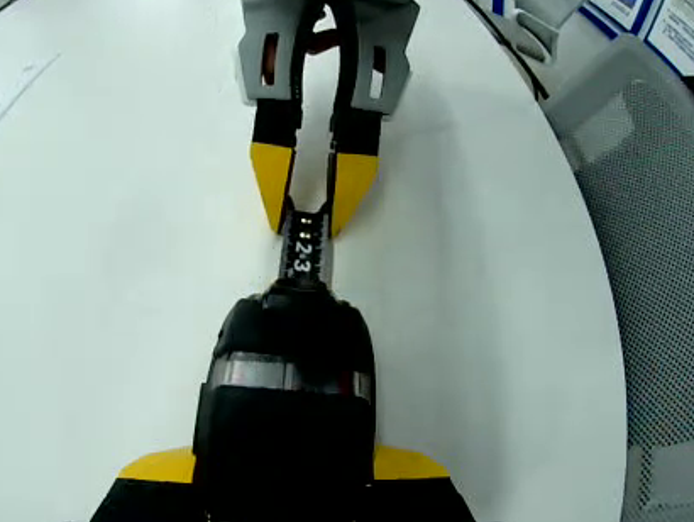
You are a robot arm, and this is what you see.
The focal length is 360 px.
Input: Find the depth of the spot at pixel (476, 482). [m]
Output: 0.150
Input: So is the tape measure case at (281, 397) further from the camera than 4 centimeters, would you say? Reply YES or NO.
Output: YES
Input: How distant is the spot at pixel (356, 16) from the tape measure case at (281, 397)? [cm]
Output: 16.9
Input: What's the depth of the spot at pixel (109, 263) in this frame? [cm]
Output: 17.2
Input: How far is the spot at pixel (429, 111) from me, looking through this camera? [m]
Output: 0.286
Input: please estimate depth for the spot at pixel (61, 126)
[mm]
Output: 222
